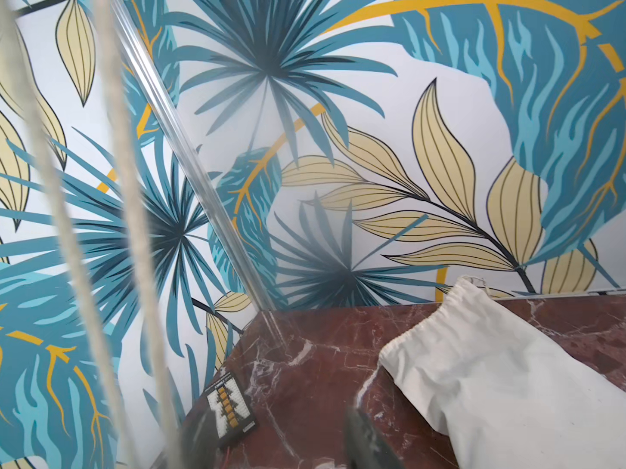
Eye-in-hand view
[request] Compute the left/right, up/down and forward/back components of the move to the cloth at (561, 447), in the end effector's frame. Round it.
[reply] 9 in to the right; 6 in down; 3 in forward
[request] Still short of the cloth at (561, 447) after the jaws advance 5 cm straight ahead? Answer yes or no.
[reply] Yes
